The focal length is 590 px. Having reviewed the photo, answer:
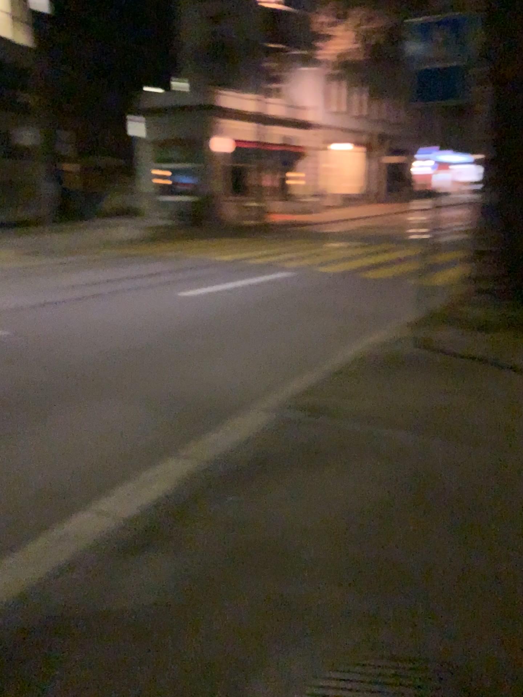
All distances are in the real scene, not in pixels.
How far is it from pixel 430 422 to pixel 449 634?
2.03 metres

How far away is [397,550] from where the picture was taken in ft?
8.50

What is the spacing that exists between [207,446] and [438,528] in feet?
5.36

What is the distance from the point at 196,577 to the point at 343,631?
67 cm

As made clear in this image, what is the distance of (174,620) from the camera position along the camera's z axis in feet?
7.28

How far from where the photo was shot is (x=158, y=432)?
4199 millimetres

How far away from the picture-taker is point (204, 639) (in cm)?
211

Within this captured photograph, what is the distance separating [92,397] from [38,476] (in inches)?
52.2

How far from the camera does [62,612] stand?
7.54 ft

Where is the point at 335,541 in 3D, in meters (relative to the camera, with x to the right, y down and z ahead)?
(0.34, 0.91, 2.66)

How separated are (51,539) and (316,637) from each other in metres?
1.40

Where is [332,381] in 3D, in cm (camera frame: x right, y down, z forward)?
(60, 34, 488)

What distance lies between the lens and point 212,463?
357 centimetres

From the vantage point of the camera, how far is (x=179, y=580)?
8.05ft

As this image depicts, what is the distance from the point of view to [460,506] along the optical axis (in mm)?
2938

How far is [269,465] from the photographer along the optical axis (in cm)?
347

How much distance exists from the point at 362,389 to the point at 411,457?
1.21 metres

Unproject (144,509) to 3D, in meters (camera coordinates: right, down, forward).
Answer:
(-0.60, 0.87, 3.02)
